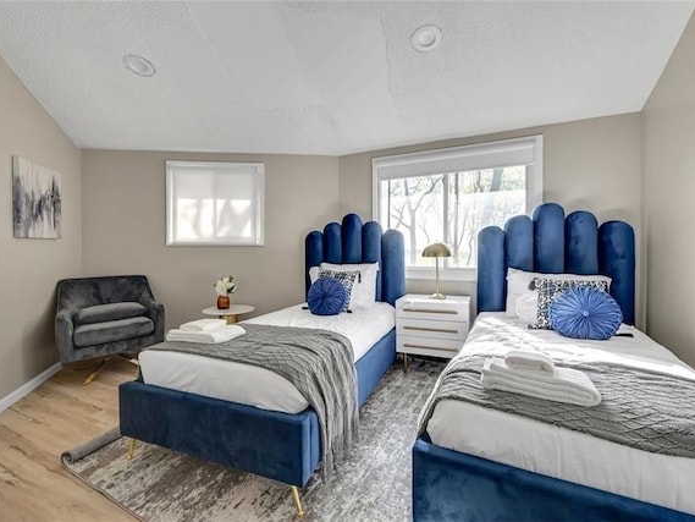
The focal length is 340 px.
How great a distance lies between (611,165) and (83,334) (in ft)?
15.5

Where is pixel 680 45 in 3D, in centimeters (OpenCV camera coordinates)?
(213, -138, 215)

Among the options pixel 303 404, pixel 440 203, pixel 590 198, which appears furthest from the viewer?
pixel 440 203

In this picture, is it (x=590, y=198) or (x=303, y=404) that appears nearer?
(x=303, y=404)

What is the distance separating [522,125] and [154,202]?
393cm

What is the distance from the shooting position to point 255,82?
289 cm

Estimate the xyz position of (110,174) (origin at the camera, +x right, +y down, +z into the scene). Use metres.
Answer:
(-2.66, -0.97, 3.76)

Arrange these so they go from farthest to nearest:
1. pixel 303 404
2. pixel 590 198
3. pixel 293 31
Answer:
1. pixel 590 198
2. pixel 293 31
3. pixel 303 404

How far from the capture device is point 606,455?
1.03 meters

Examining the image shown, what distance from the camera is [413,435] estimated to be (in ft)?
6.83

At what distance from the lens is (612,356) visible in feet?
5.48

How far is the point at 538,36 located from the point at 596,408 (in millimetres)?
2311

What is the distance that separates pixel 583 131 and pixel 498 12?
1.42 m

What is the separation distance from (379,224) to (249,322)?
1.75 m

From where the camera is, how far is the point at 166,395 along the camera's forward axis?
5.66ft

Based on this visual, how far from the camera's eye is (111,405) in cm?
257

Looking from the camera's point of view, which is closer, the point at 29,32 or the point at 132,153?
the point at 29,32

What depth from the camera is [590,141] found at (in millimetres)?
2894

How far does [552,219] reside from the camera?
278 cm

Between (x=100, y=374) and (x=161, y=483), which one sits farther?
(x=100, y=374)

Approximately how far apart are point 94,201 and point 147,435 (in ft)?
10.1

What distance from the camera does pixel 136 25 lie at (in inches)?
94.9

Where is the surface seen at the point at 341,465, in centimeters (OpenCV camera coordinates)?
(-3, 110, 181)
